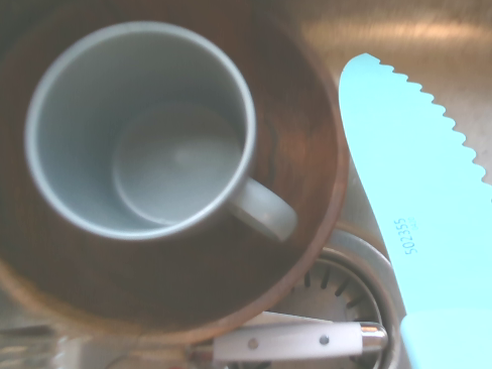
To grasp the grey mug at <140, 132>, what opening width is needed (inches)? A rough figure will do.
4
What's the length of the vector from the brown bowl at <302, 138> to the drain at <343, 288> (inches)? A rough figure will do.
3
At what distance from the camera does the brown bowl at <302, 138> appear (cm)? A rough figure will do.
33
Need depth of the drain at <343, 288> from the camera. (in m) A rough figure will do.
0.33
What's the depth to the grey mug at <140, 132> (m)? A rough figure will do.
0.32
